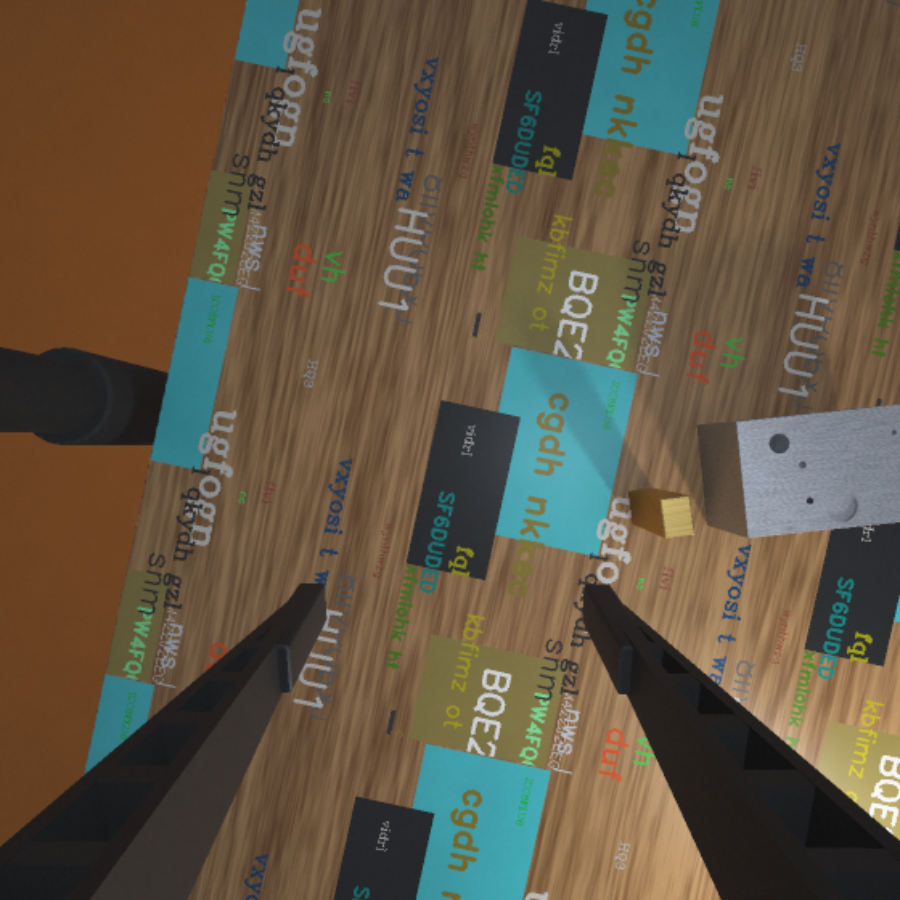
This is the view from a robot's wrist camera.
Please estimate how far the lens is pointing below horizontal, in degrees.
89°.
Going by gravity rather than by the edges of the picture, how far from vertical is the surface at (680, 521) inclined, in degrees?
90°.
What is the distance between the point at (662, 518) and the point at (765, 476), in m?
0.09 m.
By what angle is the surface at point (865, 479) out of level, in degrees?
0°.
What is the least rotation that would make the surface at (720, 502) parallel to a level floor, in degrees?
90°.
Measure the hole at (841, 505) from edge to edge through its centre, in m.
0.03 m.
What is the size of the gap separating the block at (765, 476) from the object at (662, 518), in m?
0.05 m.
